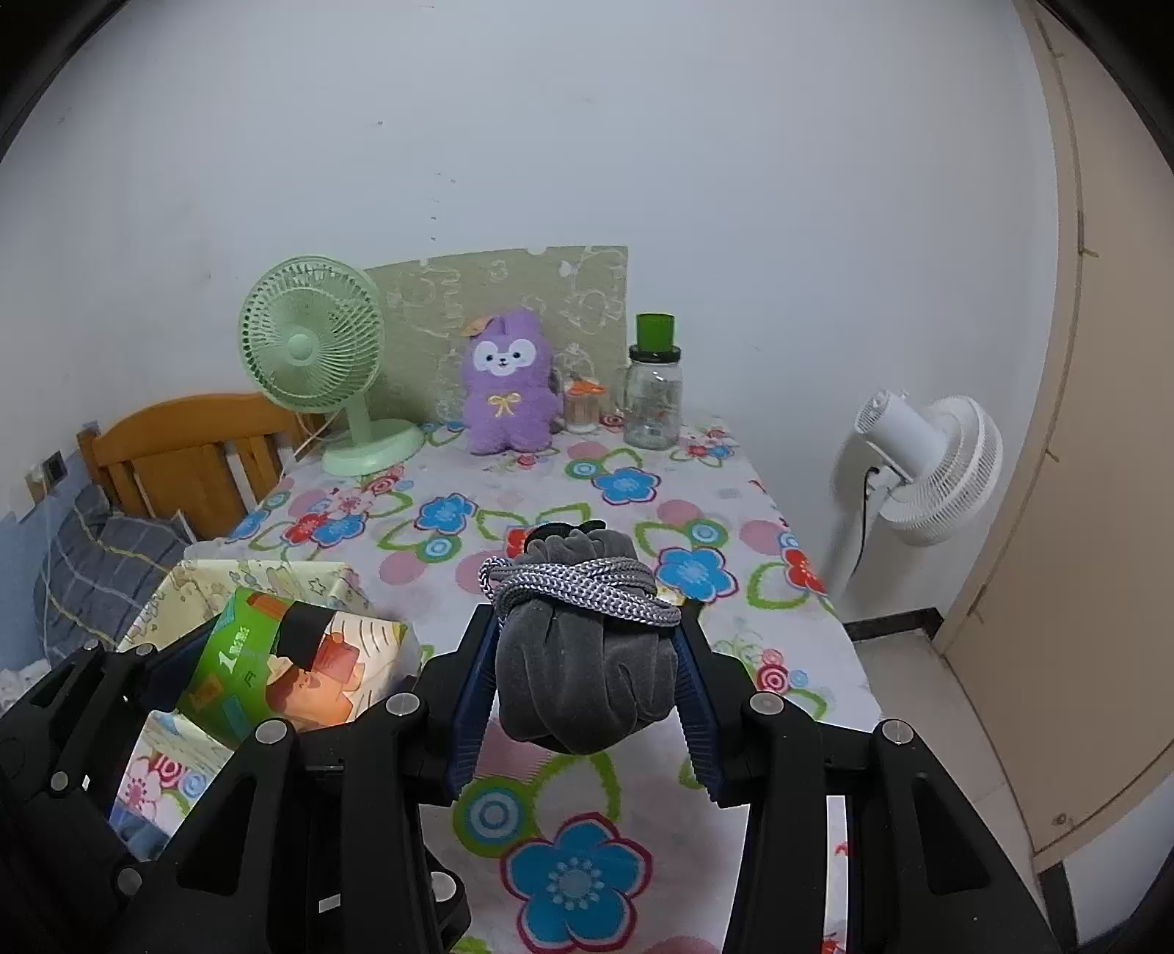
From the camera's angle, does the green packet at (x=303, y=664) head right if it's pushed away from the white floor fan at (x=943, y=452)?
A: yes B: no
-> B
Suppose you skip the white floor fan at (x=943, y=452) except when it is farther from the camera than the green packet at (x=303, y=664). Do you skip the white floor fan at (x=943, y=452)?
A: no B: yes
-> A
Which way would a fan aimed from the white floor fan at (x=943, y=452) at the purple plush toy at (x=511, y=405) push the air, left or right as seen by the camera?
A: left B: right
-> A
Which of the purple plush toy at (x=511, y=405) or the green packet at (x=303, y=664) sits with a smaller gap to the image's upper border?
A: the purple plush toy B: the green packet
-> A
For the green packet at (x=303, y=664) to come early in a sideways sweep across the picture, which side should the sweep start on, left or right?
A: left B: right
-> A
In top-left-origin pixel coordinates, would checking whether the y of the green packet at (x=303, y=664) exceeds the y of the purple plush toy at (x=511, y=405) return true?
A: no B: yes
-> B
